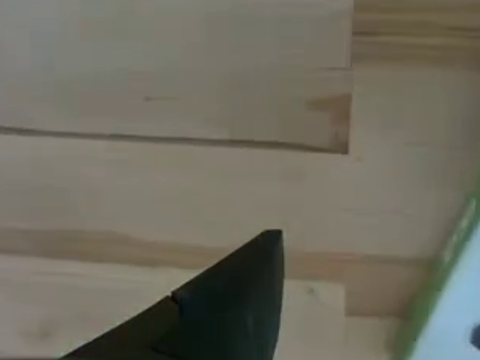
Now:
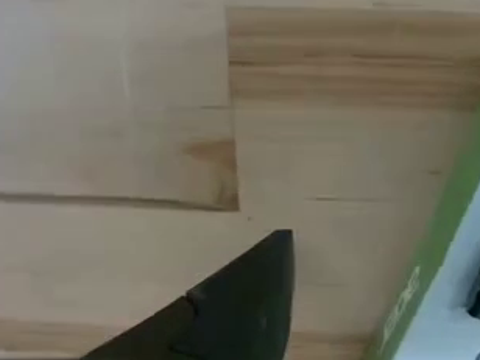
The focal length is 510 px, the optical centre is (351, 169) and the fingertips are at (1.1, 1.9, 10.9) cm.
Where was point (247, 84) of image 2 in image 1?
[364, 51]
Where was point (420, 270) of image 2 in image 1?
[475, 202]
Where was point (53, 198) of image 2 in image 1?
[200, 141]
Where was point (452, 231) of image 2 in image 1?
out of view
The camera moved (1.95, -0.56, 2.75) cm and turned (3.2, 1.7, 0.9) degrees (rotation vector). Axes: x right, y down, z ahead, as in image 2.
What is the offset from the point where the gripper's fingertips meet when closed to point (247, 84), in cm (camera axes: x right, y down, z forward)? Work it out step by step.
Match in image 1: (364, 51)
Lens distortion: small
Corrected for the turn = (364, 51) rotated by (-3.2, -1.7, -0.9) degrees = (347, 81)
Parallax in x = 347 - 247 = 100 px
Pixels from centre = 347 - 351 = -4 px
Depth = (focal length × move right - pixels from centre × move ahead) / parallax = (510 × 1.95 - (-4) × 2.75) / 100 = (994.5 - (-11)) / 100 = 1005.5 / 100 = 10.1 cm
Right of the camera = (x - centre x) × depth / focal length = (247 - 351) × 10.1 / 510 = -2.1 cm
Down from the camera = (y - centre y) × depth / focal length = (84 - 169) × 10.1 / 510 = -1.7 cm
From the fingertips = (right, down, depth) - fingertips = (-2.1, -1.7, 10.1) - (1.1, 1.9, 10.9) = (-3.2, -3.6, -0.8) cm
Is that point where the fingertips would close? no
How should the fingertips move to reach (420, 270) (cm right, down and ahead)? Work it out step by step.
Match in image 1: (475, 202)
Lens distortion: small
Corrected for the turn = (475, 202) rotated by (-3.2, -1.7, -0.9) degrees = (460, 229)
Parallax in y = 229 - 270 = -41 px
Pixels from centre = 229 - 169 = 60 px
Depth = (focal length × move down - pixels from centre × move ahead) / parallax = (510 × (-0.56) - 60 × 2.75) / (-41) = (-285.6 - 165) / (-41) = -450.6 / (-41) = 11.0 cm
Right of the camera = (x - centre x) × depth / focal length = (420 - 351) × 11.0 / 510 = 1.5 cm
Down from the camera = (y - centre y) × depth / focal length = (270 - 169) × 11.0 / 510 = 2.2 cm
From the fingertips = (right, down, depth) - fingertips = (1.5, 2.2, 11.0) - (1.1, 1.9, 10.9) = (0.4, 0.3, 0.1) cm
Is that point where the fingertips would close? yes
